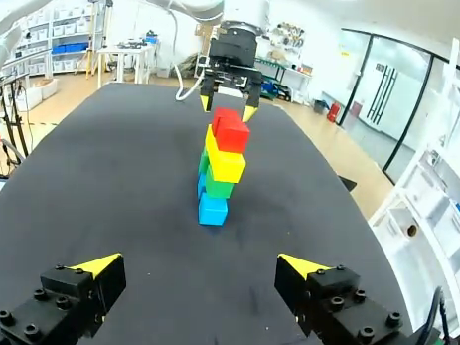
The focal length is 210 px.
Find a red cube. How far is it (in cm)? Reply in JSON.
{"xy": [233, 133], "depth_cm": 22.7}
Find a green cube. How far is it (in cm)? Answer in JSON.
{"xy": [216, 190], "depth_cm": 25.4}
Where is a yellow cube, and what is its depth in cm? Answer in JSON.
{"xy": [227, 165], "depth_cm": 23.1}
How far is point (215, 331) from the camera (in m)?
0.166
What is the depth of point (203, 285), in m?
0.203
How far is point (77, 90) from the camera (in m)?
2.560
